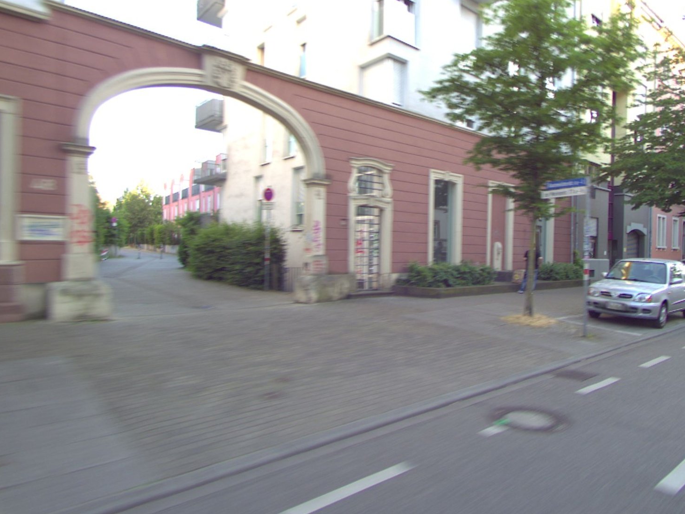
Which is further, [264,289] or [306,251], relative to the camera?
[264,289]

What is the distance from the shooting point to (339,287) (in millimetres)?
12185

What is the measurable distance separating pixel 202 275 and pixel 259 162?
5080 mm

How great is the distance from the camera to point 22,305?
323 inches

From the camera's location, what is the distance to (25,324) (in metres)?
7.88

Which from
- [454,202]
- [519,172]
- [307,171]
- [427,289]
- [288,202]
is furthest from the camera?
[288,202]

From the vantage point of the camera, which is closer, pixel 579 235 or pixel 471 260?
pixel 471 260

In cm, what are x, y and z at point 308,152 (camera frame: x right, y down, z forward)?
(-88, -259, 1204)

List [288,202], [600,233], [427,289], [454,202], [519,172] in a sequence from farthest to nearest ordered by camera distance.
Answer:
1. [600,233]
2. [288,202]
3. [454,202]
4. [427,289]
5. [519,172]

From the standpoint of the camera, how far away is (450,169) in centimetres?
1511

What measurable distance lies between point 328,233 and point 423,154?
175 inches

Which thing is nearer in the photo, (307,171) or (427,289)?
(307,171)

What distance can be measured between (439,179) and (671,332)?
10609mm

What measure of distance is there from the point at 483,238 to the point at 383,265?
16.1 ft

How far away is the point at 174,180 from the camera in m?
63.0

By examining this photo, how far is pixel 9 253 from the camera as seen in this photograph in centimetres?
814

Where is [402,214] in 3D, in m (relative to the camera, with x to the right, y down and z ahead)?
(1.84, -1.22, 13.98)

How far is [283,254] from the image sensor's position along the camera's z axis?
50.5 feet

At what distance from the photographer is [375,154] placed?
43.4ft

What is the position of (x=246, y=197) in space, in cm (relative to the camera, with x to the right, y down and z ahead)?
(-422, -252, 2068)

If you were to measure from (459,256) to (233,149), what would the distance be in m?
11.9

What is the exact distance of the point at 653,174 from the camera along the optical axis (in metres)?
18.1

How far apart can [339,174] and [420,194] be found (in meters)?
3.21
